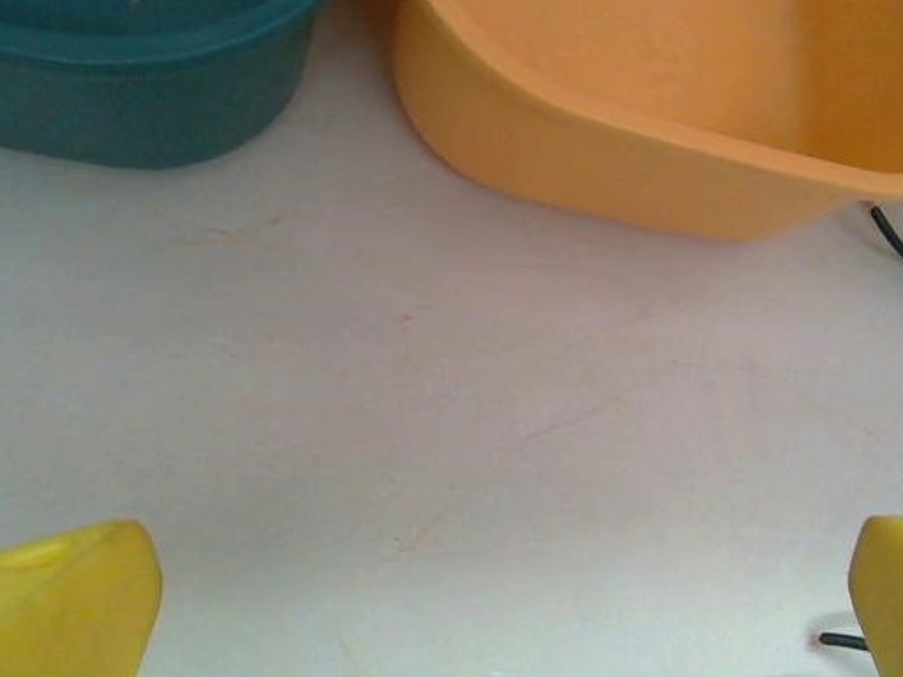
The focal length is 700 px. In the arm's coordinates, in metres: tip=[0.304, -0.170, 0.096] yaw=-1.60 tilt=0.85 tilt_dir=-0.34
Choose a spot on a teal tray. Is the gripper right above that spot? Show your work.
Teal tray: at (120, 20)
Going straight down, the gripper lands at: (393, 553)
Error right in the picture ≈ -0.080 m
Error up in the picture ≈ 0.134 m
Picture right, in the arm's axes = (cos(yaw), sin(yaw)) = (cos(-1.60), sin(-1.60)) = (-0.029, -1.000)
Picture up, in the arm's axes = (-sin(yaw), cos(yaw)) = (1.000, -0.029)
Move = error right · picture right + error up · picture up = -0.080 · (-0.029, -1.000) + 0.134 · (1.000, -0.029) = (0.136, 0.076) m
New position = tip + move = (0.304, -0.170) + (0.136, 0.076) = (0.440, -0.094) m
Length of the move = √(0.136² + 0.076²) = 0.156 m
Lined up (within 0.02 m)? 0.156 ≥ 0.02, so no
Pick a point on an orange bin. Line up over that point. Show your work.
Orange bin: at (723, 55)
Going straight down, the gripper lands at: (393, 553)
Error right in the picture ≈ 0.108 m
Error up in the picture ≈ 0.162 m
Picture right, in the arm's axes = (cos(yaw), sin(yaw)) = (cos(-1.60), sin(-1.60)) = (-0.029, -1.000)
Picture up, in the arm's axes = (-sin(yaw), cos(yaw)) = (1.000, -0.029)
Move = error right · picture right + error up · picture up = 0.108 · (-0.029, -1.000) + 0.162 · (1.000, -0.029) = (0.159, -0.113) m
New position = tip + move = (0.304, -0.170) + (0.159, -0.113) = (0.463, -0.283) m
Length of the move = √(0.159² + (-0.113)²) = 0.195 m
Lined up to begin with (within 0.02 m)? 0.195 ≥ 0.02, so no
